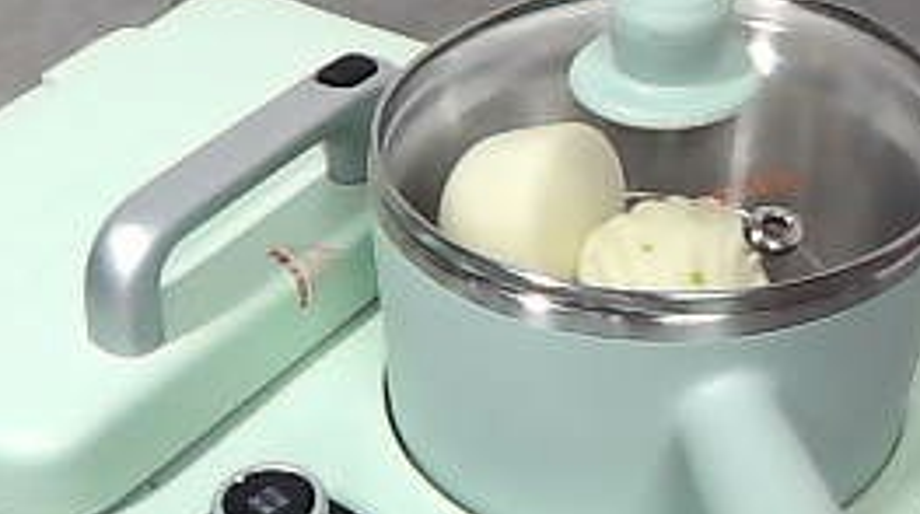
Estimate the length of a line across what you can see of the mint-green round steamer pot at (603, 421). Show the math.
Actual size ≈ 14.3 cm
Edge pixels: (378, 282), (919, 358)
Size in the image = sqrt((919 - 378)^2 + (358 - 282)^2) = 546 px
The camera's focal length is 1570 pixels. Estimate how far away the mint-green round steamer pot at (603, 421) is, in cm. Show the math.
Depth = focal length * actual size / size in the image = 1570 * 14.3 / 546 = 41.1 cm
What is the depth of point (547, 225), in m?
0.446
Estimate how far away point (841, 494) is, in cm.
43.6
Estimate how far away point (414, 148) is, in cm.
45.5
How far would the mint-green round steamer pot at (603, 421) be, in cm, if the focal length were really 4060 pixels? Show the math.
Depth = focal length * actual size / size in the image = 4060 * 14.3 / 546 = 106.3 cm
